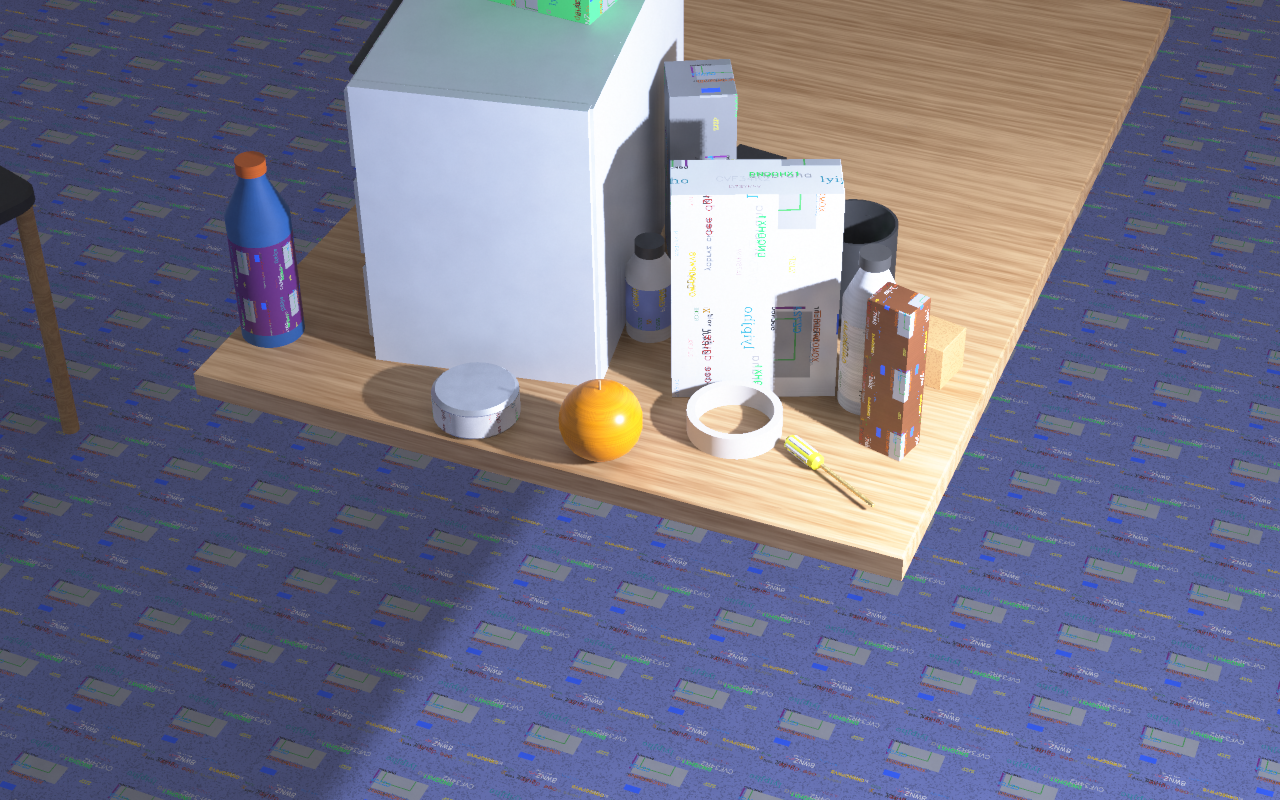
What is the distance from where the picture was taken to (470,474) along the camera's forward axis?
353.7 cm

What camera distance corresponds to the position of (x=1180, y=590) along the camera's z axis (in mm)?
3303

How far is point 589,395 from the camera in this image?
6.761ft

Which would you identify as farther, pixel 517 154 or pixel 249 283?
pixel 249 283

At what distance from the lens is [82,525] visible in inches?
135.86

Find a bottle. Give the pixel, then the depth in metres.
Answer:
(263, 257), 2.181 metres

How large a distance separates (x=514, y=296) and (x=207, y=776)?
1.18 m

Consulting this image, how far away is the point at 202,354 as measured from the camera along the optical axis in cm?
380.1

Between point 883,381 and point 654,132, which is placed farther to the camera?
point 654,132

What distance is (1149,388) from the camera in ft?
12.11

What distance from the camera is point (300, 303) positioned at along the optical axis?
7.377ft

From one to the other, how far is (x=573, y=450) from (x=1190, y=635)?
57.75 inches

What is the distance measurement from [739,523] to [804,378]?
192mm

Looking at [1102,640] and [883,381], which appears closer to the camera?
[883,381]

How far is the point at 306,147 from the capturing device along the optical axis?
433.5 centimetres

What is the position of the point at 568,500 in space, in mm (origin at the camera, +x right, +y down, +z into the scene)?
(-112, 158, 3484)

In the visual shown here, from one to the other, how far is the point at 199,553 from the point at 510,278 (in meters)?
1.42

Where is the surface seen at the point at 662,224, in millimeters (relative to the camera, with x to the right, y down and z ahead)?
(24, -190, 2406)
